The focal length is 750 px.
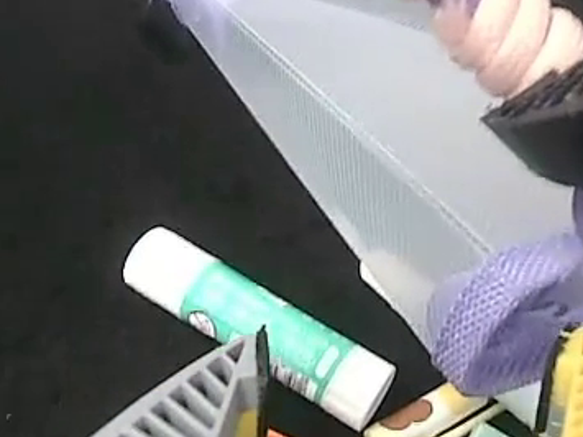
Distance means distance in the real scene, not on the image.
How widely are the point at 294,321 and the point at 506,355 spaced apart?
70 mm

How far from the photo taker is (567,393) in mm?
109

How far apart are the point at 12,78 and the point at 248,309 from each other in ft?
0.486

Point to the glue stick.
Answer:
[248,322]

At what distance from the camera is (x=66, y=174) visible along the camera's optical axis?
0.847ft

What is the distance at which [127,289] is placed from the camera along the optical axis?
0.757 ft

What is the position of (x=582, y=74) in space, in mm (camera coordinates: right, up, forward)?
(36, 18, 90)

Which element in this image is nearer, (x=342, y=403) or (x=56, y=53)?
(x=342, y=403)

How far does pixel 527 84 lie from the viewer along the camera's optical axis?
106 mm

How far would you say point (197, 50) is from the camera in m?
0.303

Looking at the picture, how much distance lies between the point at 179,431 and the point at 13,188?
17.2 cm

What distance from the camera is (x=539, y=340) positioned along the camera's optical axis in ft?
0.472

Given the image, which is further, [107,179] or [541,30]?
[107,179]

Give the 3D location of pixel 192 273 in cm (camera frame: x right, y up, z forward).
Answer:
(-2.7, -1.5, 20.5)

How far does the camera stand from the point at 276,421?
207 millimetres

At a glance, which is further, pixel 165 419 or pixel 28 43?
pixel 28 43

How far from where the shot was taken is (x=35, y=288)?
0.229 m

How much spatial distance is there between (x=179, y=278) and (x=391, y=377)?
2.49 inches
